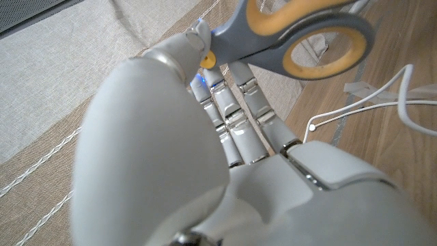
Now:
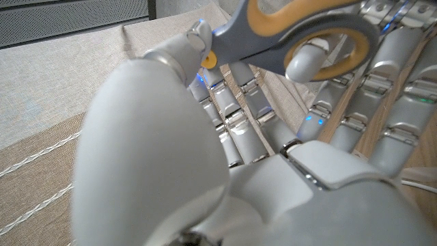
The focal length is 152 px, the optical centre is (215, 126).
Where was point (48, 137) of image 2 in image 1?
[74, 119]
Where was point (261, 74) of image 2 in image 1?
hidden
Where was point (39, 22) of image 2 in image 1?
[14, 1]
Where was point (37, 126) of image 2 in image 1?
[62, 111]
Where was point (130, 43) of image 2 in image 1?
[120, 9]
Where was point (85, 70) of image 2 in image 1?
[85, 48]
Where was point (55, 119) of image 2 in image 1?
[75, 101]
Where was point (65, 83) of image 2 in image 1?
[71, 65]
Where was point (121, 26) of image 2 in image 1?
out of view
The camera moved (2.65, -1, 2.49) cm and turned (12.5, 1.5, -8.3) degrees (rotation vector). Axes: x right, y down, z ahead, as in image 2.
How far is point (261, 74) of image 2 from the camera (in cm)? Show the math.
Same point in image 1: hidden, so can't triangulate
Depth by eye ≈ 80.0 cm
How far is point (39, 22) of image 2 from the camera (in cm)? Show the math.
Same point in image 1: (14, 1)
Lens distortion: small, but non-square pixels can throw off triangulation
Depth by eye ≈ 96.4 cm
